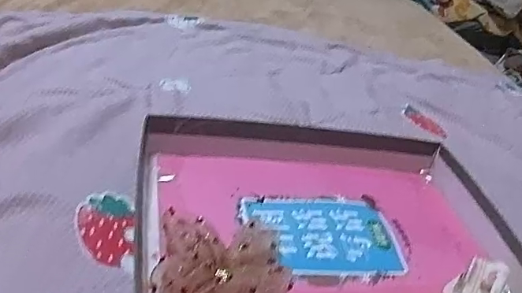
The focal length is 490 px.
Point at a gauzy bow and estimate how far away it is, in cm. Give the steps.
Location: (244, 278)
Edge pixels: (161, 257), (291, 278)
Size in pixels = √((291 - 161)² + (278 - 257)²) = 132 px
Actual size ≈ 8.3 cm
Distance = focal length × actual size / size in pixels = 490 × 8.3 / 132 = 30.8 cm
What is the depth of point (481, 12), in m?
1.552
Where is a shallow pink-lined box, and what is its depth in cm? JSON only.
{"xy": [375, 221], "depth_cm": 39.6}
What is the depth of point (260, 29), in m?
0.707
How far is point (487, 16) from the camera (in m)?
1.559
